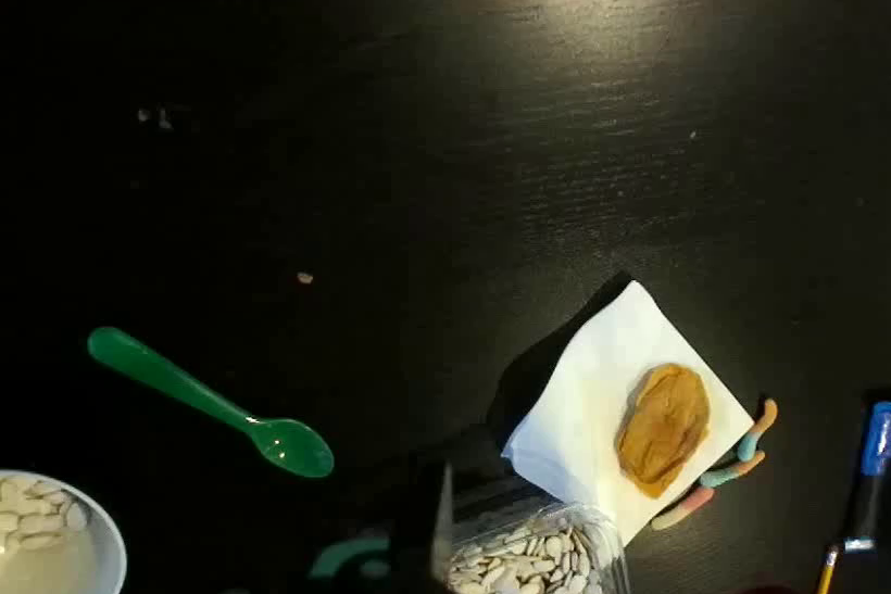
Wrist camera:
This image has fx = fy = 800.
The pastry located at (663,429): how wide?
0.062 metres
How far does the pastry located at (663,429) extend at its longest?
0.089 metres
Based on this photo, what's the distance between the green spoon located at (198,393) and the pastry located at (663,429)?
0.313 metres
